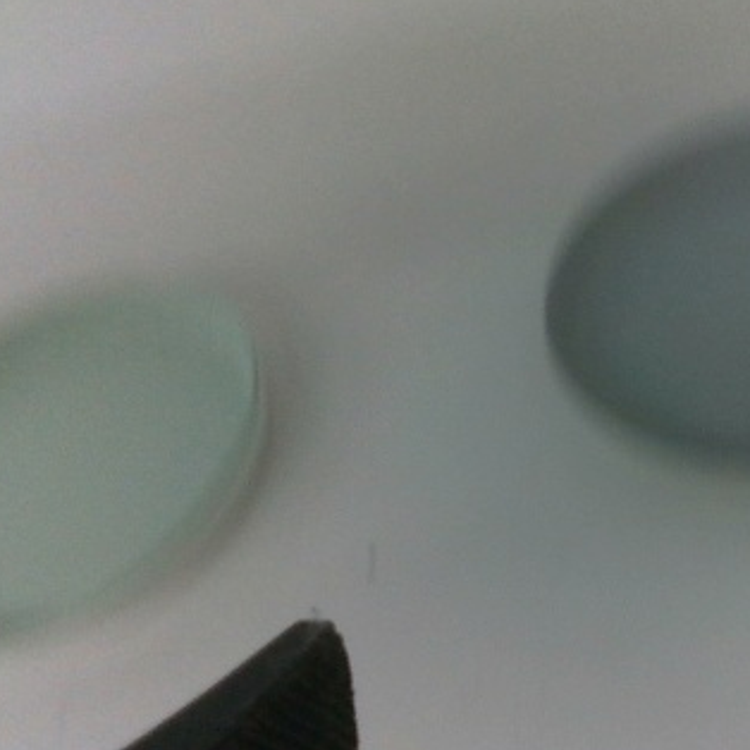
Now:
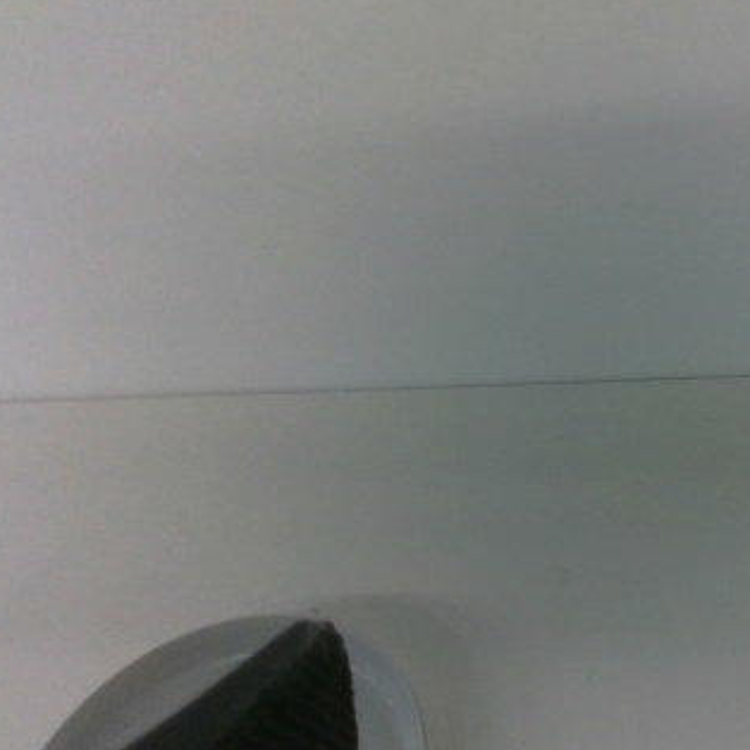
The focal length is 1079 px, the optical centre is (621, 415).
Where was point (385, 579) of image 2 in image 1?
[218, 189]
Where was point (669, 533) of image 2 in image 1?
[511, 75]
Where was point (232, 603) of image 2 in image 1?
[61, 248]
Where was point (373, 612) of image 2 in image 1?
[210, 221]
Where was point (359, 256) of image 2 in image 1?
out of view
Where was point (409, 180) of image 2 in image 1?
out of view
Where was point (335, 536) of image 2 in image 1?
[158, 164]
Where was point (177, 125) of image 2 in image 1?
out of view
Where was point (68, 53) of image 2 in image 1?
out of view
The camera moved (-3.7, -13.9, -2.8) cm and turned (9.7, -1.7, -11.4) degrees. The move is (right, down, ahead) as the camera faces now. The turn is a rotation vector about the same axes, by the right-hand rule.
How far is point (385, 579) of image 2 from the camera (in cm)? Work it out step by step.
Same point in image 1: (218, 189)
Lens distortion: small
Without the rotation = (218, 189) rotated by (-9.7, 1.7, 11.4) degrees = (297, 306)
Parallax in y = 306 − 579 = -273 px
Pixels from centre = 306 − 415 = -109 px
Depth = (focal length × move down − pixels from centre × move ahead) / parallax = (1079 × (-13.9) − (-109) × (-2.8)) / (-273) = (-14998.1 − 305.2) / (-273) = -15303.3 / (-273) = 56.1 cm
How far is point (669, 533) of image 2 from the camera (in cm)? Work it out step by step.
Same point in image 1: (511, 75)
Lens distortion: small
Without the rotation = (511, 75) rotated by (-9.7, 1.7, 11.4) degrees = (596, 256)
Parallax in y = 256 − 533 = -277 px
Pixels from centre = 256 − 415 = -159 px
Depth = (focal length × move down − pixels from centre × move ahead) / parallax = (1079 × (-13.9) − (-159) × (-2.8)) / (-277) = (-14998.1 − 445.2) / (-277) = -15443.3 / (-277) = 55.8 cm
